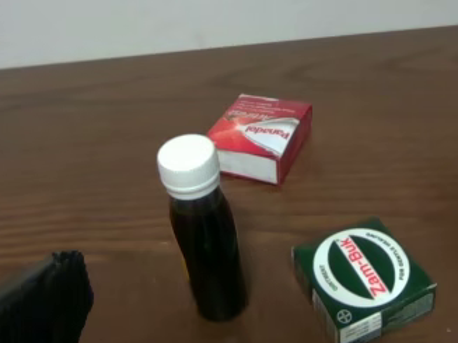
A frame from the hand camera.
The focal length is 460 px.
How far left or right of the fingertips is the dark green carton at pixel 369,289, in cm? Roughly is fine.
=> Right: 4cm
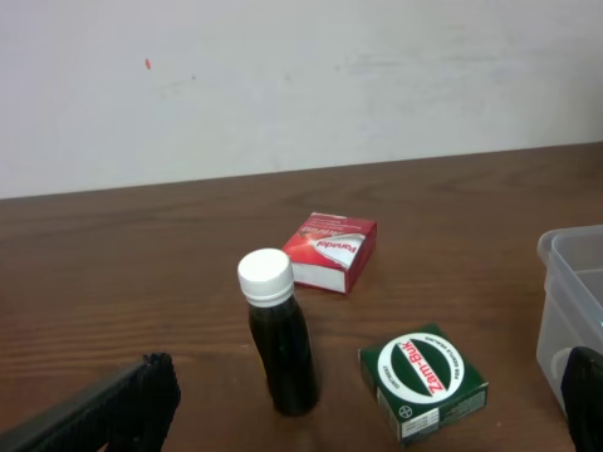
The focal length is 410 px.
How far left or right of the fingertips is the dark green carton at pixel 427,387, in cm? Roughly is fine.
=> Right: 4cm
